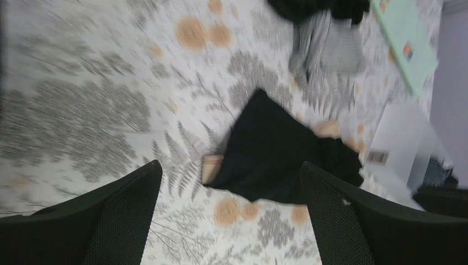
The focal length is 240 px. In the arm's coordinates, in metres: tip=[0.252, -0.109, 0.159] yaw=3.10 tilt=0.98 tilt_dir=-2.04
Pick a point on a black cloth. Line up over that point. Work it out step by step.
Black cloth: at (272, 143)
Where the gripper would land: (163, 149)
Gap right in the image: about 0.157 m
Gap up in the image: about 0.004 m
Image right, in the arm's axes = (cos(yaw), sin(yaw)) = (cos(3.10), sin(3.10)) = (-0.999, 0.042)
Image up, in the arm's axes = (-sin(yaw), cos(yaw)) = (-0.042, -0.999)
Move = gap right * image right + gap up * image up = 0.157 * (-0.999, 0.042) + 0.004 * (-0.042, -0.999) = (-0.157, 0.003) m
Target = tip + move = (0.252, -0.109) + (-0.157, 0.003) = (0.095, -0.106) m
Length of the move = sqrt((-0.157)^2 + 0.003^2) = 0.157 m
Lined up to begin with (within 0.02 m)? 0.157 >= 0.02, so no
